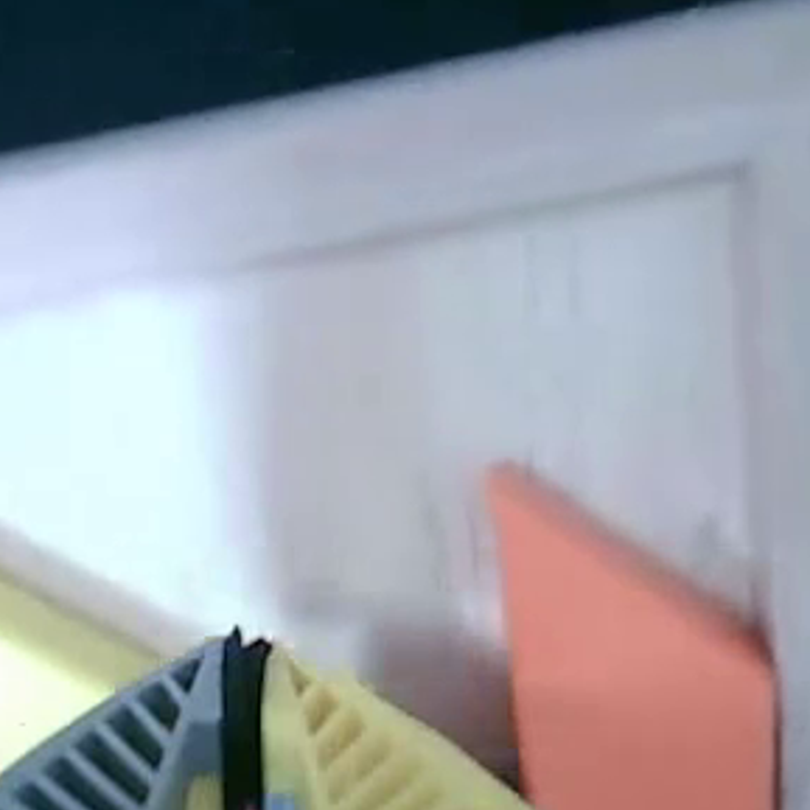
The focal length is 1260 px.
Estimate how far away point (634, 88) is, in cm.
11.4
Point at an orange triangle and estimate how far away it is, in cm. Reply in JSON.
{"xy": [640, 682], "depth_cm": 14.0}
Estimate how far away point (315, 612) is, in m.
0.14
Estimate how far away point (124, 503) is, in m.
0.13
